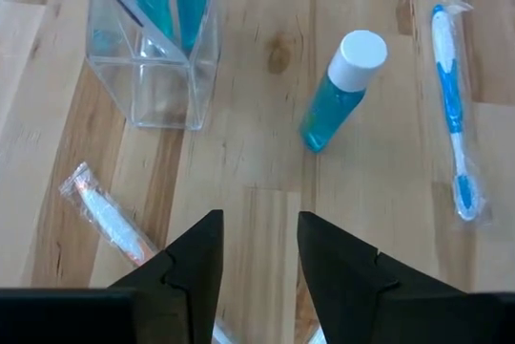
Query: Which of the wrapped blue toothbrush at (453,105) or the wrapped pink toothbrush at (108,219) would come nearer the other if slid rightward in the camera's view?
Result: The wrapped pink toothbrush
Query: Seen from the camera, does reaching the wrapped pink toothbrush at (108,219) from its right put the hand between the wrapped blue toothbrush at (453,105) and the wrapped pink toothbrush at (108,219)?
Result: Yes
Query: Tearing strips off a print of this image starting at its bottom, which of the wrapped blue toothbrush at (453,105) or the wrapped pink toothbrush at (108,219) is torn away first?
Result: The wrapped pink toothbrush
